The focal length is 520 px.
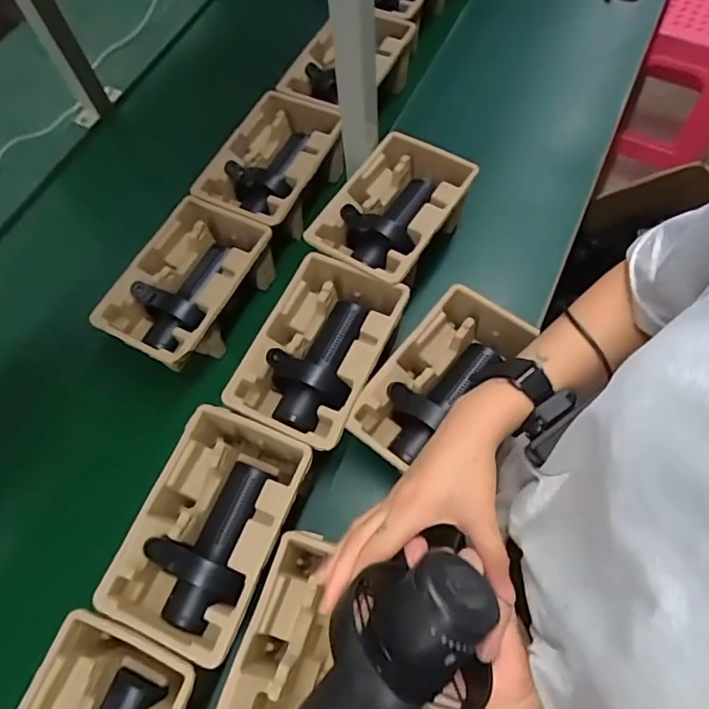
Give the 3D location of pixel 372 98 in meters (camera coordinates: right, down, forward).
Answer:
(0.023, -0.337, 0.683)

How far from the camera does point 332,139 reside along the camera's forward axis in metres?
0.731

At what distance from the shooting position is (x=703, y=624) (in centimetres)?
20.7

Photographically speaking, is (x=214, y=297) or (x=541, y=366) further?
(x=214, y=297)

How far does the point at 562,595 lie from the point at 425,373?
326mm

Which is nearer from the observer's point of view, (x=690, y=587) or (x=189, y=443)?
(x=690, y=587)

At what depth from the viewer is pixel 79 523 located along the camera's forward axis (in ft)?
2.771

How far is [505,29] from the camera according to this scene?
1.098 meters

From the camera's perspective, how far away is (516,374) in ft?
1.315

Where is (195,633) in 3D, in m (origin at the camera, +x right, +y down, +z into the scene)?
(-0.161, 0.283, 0.527)

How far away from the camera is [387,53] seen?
806 mm

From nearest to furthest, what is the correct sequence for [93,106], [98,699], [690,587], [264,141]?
[690,587] < [98,699] < [264,141] < [93,106]

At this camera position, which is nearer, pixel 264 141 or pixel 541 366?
pixel 541 366

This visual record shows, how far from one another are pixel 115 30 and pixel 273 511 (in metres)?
1.580

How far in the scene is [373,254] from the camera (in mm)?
712

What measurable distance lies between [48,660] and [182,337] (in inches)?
13.91

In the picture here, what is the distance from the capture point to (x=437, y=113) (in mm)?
1328

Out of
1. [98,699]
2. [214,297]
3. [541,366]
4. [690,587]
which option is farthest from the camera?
[214,297]

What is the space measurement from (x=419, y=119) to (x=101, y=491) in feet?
3.634

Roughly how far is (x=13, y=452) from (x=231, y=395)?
47.3 centimetres

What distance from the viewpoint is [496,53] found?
3.859 feet

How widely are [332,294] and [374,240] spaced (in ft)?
0.357

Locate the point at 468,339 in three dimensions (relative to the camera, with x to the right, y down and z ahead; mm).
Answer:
(136, -18, 620)
